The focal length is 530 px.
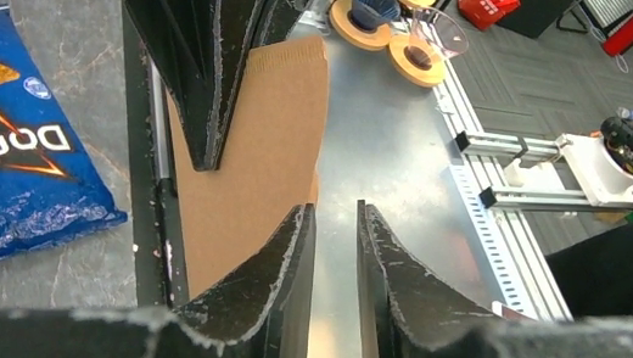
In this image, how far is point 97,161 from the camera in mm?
589

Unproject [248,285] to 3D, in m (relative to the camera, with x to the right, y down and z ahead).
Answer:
(-0.011, 0.017, 0.088)

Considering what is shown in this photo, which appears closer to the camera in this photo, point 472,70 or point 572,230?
point 572,230

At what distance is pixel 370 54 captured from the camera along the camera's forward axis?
0.93 m

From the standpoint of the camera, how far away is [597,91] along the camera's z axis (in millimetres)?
3262

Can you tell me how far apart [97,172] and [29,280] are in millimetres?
134

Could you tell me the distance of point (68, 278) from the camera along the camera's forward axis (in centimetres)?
51.2

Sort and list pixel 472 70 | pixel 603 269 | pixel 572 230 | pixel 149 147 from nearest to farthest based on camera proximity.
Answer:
pixel 149 147 → pixel 603 269 → pixel 572 230 → pixel 472 70

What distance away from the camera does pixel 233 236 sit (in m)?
0.21

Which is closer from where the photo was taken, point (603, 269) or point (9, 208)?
point (9, 208)

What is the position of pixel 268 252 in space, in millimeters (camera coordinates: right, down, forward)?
(-9, 14, 104)

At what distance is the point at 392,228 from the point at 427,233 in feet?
0.20

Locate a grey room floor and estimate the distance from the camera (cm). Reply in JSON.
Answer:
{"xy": [559, 84], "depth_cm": 306.5}

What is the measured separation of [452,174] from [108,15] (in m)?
0.57

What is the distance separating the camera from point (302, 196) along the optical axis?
177 millimetres

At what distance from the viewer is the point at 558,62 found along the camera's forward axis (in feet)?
10.61

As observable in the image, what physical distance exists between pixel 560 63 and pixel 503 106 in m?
0.95

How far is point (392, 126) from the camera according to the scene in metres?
0.85
